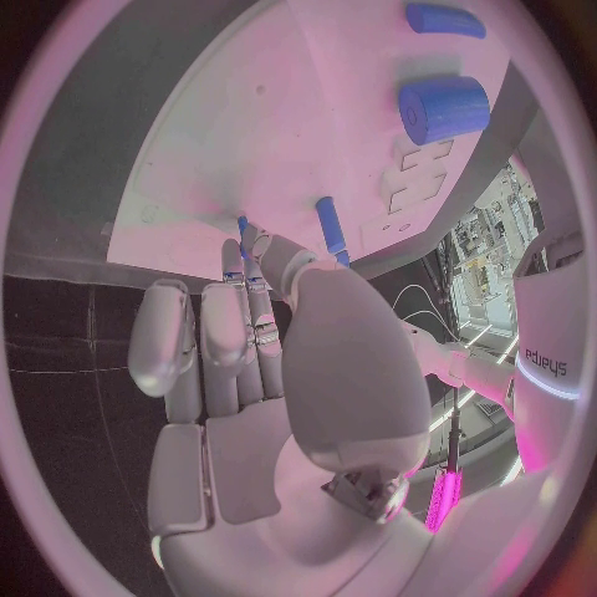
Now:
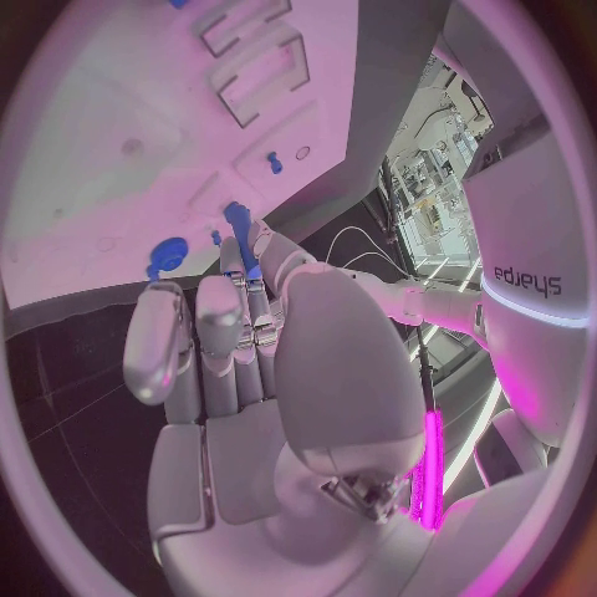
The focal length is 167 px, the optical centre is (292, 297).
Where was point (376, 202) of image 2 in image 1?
[433, 261]
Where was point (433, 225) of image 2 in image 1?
[480, 288]
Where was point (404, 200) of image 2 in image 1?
[455, 256]
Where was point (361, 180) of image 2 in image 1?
[430, 243]
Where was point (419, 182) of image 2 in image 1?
[471, 239]
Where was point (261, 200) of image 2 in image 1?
[359, 251]
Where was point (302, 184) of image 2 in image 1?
[390, 244]
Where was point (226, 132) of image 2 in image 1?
[371, 206]
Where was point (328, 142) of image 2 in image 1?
[421, 220]
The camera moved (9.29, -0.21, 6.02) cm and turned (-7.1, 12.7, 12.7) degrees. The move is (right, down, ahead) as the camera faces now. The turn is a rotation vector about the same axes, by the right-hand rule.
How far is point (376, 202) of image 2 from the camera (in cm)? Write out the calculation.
In image 1: (433, 261)
Lens distortion: too large to triangulate
Estimated depth ≈ 69.7 cm
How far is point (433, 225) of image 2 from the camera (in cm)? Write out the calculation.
In image 1: (480, 288)
Lens distortion: too large to triangulate
Estimated depth ≈ 277.6 cm
